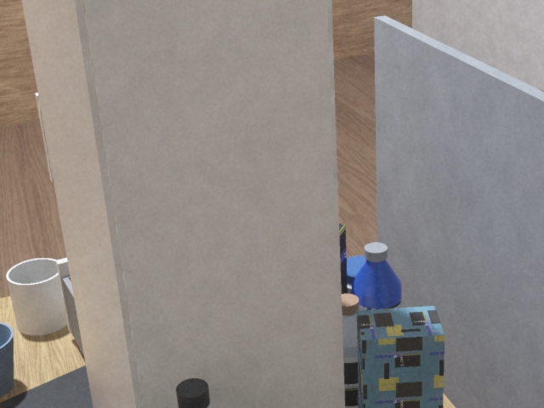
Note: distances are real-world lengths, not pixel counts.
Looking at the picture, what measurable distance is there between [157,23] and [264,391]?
41.6cm

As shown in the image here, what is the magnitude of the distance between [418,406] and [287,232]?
0.905 ft

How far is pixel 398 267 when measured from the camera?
1.591m

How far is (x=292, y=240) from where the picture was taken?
91.1cm

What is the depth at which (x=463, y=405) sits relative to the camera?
1430 mm

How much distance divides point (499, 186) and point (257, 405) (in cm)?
45.8

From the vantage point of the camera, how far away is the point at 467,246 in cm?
131.9

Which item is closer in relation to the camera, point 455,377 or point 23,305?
point 23,305

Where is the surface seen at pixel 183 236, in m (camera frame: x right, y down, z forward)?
(-0.084, 0.031, 0.852)

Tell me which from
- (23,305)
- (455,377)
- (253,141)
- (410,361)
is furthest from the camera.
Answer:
(455,377)

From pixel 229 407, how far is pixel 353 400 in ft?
0.750

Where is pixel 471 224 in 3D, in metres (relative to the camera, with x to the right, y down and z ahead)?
(0.286, 0.030, 1.293)

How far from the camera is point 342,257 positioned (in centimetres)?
121.3

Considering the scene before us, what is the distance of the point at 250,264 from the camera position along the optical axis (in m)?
0.898

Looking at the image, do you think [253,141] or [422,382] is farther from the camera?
[422,382]

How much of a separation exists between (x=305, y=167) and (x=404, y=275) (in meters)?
0.731

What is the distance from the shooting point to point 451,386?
1.462 metres

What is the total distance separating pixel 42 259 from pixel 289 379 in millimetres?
573

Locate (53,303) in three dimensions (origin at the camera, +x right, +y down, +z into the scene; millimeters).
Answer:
(-328, 150, 1350)

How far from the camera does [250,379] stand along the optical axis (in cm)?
95.0

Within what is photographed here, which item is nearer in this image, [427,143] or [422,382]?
[422,382]

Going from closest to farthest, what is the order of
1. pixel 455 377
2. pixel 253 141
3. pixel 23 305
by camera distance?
1. pixel 253 141
2. pixel 23 305
3. pixel 455 377

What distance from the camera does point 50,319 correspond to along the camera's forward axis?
4.446 ft
